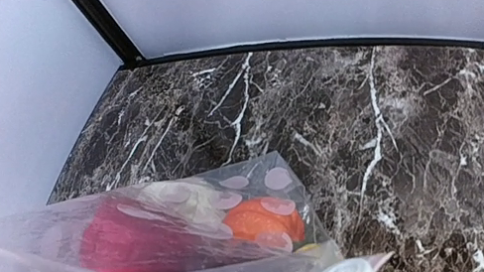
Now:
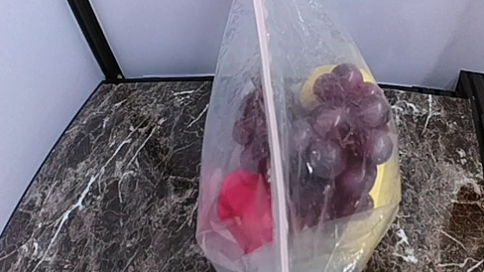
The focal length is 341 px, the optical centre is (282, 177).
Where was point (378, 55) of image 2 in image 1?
[436, 3]
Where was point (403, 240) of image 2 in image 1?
[481, 267]
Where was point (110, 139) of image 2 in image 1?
[125, 138]
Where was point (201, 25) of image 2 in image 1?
out of view
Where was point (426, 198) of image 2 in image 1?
out of view
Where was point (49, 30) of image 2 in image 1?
[46, 25]
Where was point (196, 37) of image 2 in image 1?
[212, 3]
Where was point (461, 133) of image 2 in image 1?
out of view
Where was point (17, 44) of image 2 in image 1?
[11, 49]
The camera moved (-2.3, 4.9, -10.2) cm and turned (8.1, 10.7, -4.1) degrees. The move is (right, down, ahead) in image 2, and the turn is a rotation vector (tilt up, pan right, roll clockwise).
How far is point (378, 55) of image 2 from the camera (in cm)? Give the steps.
In image 1: (436, 3)
Lens distortion: too large to triangulate
Depth by eye ≈ 54.7 cm
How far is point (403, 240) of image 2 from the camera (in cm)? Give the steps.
In image 1: (481, 267)
Lens distortion: too large to triangulate
Depth by eye ≈ 35.6 cm
